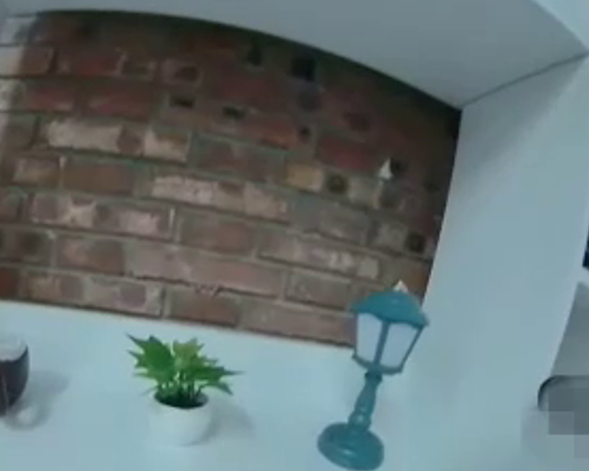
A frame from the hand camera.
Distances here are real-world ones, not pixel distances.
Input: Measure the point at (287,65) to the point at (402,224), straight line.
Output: About 33.5 cm.
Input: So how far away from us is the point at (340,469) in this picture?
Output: 26.4 cm, roughly.
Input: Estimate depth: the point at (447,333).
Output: Estimated at 41.8 cm.
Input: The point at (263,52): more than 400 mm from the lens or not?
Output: Yes.
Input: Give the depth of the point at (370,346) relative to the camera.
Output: Close to 28.9 cm.
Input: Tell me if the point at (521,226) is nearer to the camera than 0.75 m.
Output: Yes.
